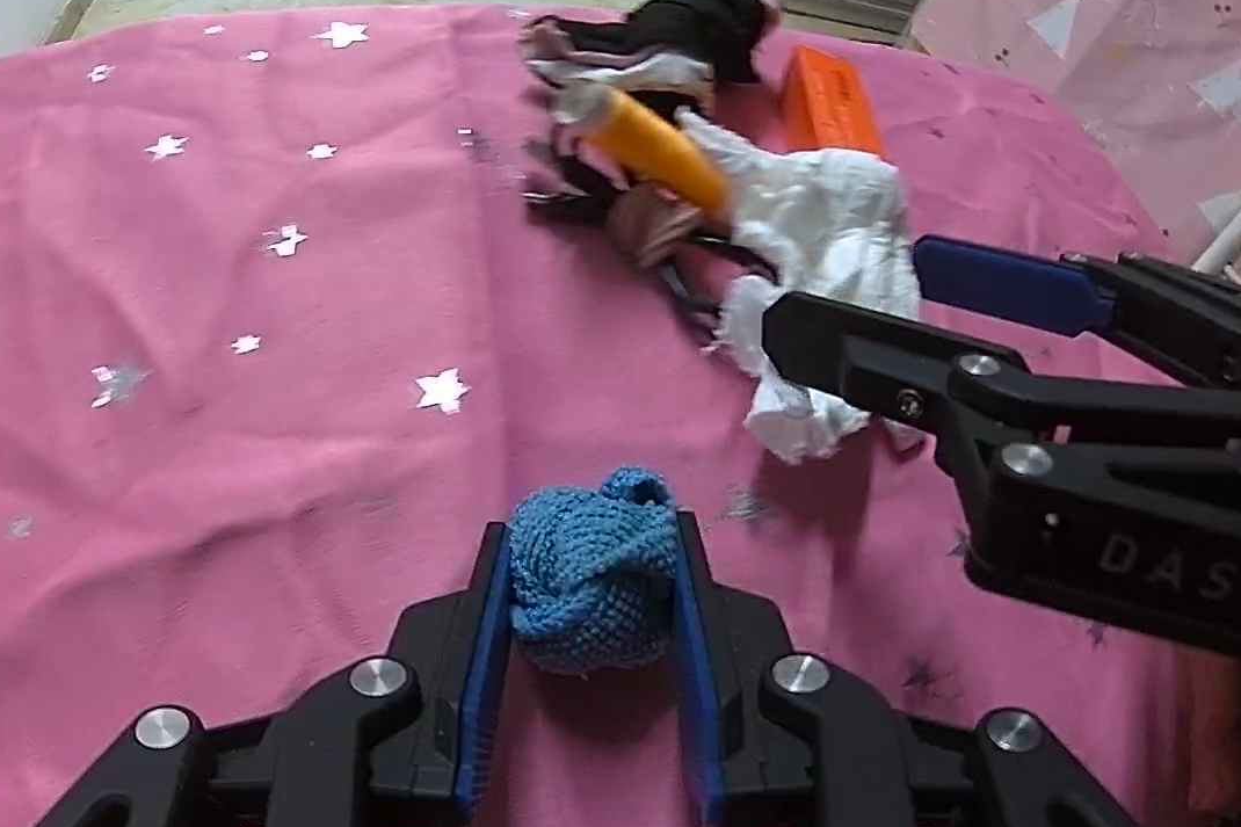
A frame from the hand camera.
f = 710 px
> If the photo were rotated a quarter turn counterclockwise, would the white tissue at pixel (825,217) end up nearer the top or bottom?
Top.
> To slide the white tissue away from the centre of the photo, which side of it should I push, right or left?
Left.
